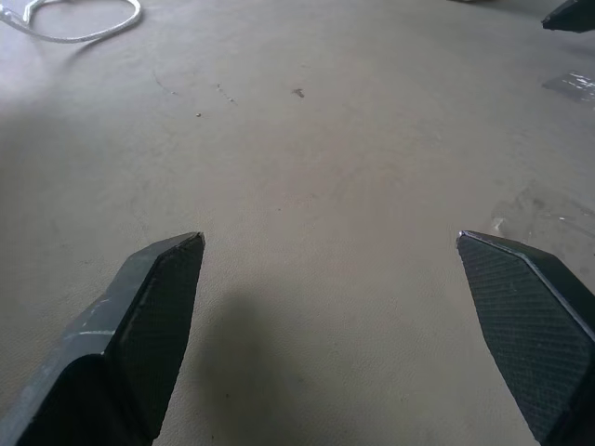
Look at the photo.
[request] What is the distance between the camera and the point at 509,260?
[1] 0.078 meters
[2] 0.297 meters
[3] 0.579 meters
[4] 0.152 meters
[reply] 1
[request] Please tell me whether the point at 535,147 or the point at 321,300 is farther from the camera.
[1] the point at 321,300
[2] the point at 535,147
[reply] 2
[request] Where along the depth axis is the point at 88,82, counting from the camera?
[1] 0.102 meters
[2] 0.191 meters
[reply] 2
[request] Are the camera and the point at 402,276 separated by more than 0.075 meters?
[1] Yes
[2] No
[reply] 1
